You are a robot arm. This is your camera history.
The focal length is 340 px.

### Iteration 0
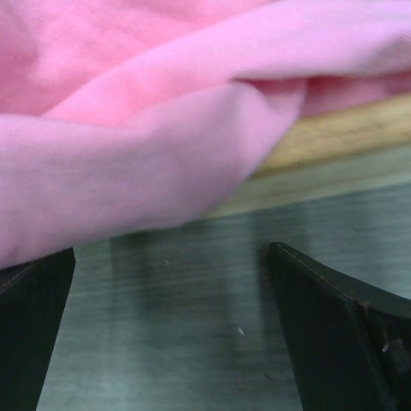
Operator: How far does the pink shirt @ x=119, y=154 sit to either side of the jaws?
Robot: 1.3 cm to the left

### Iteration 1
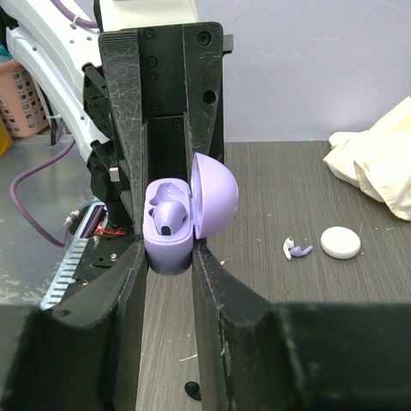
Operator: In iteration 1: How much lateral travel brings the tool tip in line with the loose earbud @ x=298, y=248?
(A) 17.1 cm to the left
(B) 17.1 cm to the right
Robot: (B)
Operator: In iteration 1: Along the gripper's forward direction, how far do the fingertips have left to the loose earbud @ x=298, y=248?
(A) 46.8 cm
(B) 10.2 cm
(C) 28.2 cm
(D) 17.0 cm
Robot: (D)

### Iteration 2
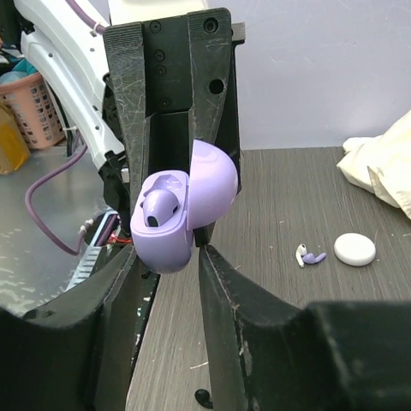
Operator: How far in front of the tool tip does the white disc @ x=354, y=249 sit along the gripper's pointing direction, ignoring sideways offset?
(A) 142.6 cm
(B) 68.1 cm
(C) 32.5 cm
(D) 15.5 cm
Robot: (D)
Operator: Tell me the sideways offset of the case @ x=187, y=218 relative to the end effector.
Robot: 0.7 cm to the right
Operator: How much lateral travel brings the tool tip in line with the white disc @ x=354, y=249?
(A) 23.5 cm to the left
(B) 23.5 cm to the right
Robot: (B)

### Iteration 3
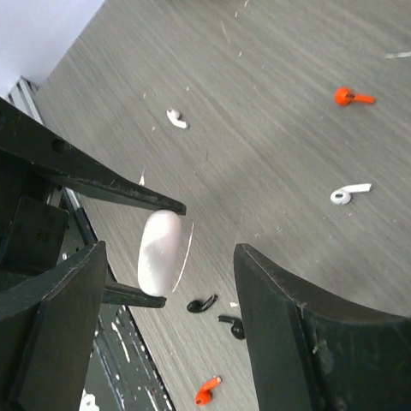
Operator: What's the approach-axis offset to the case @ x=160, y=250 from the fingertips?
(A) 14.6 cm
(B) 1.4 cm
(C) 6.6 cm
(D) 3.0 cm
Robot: (B)
